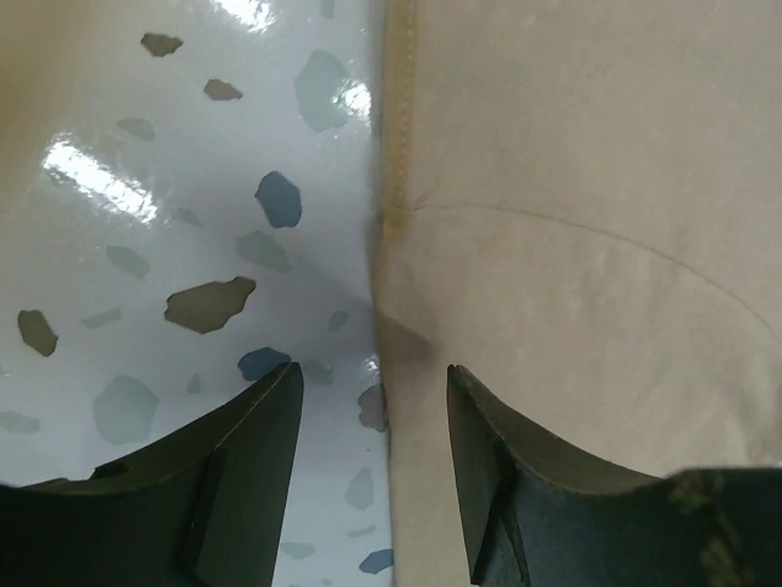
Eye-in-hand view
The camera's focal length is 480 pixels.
How far ahead, along the approach direction, is the tan cloth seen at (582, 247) from the gripper fingers? Answer: 3.9 cm
Please say if the tan cloth is on the left or right of the tool. Answer: right
